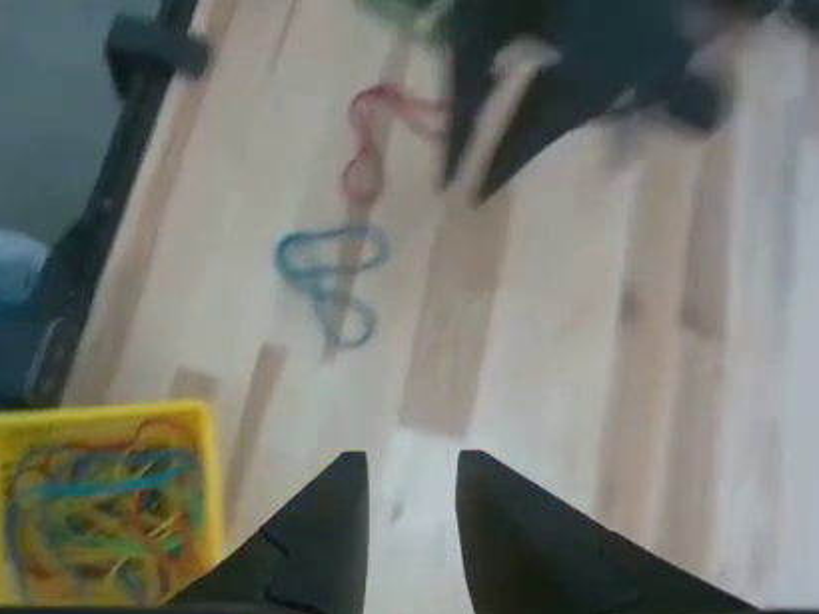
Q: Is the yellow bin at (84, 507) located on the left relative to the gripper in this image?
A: yep
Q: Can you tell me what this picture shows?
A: A blurry view from above shows a red band and a blue band lying on a light wooden surface, with a yellow container of colorful bands at the lower left and dark gripper fingers at the bottom and top.
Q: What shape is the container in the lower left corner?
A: It looks rectangular, with a slightly rounded corner.
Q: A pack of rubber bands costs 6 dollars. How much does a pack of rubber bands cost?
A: It costs 6 dollars.
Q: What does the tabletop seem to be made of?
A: It seems to be made of wood.
